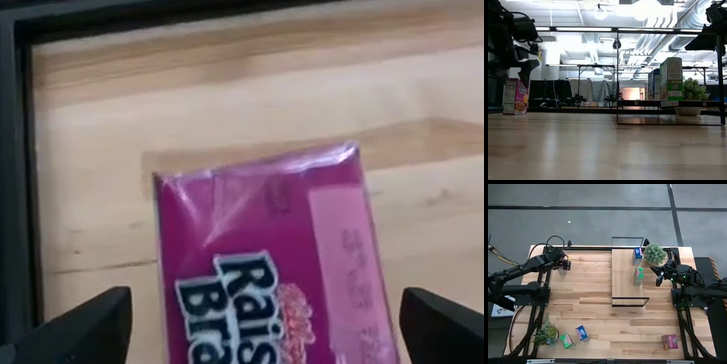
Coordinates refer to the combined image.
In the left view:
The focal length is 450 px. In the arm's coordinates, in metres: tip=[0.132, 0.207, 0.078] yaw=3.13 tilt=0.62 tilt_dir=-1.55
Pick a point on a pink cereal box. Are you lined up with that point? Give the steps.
Pink cereal box: at (269, 323)
Spot straight below the gripper: (273, 308)
Error right in the image ≈ -0.003 m
Error up in the image ≈ -0.005 m
Image right, in the arm's axes = (cos(yaw), sin(yaw)) = (cos(3.13), sin(3.13)) = (-1.000, 0.012)
Image up, in the arm's axes = (-sin(yaw), cos(yaw)) = (-0.012, -1.000)
Move = error right × image right + error up × image up = -0.003 × (-1.000, 0.012) + (-0.005) × (-0.012, -1.000) = (0.003, 0.005) m
New position = tip + move = (0.132, 0.207) + (0.003, 0.005) = (0.135, 0.212) m
Length of the move = √(0.003² + 0.005²) = 0.006 m
Lined up (within 0.02 m)? 0.006 < 0.02, so yes
